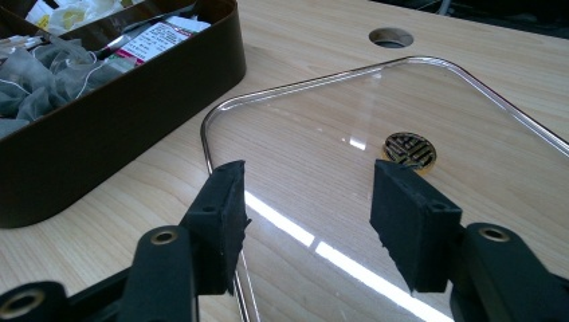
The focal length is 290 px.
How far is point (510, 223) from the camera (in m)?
0.180
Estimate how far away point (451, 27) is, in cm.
34.5
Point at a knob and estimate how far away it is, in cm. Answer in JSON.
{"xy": [409, 148], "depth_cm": 18.4}
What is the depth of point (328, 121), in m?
0.247
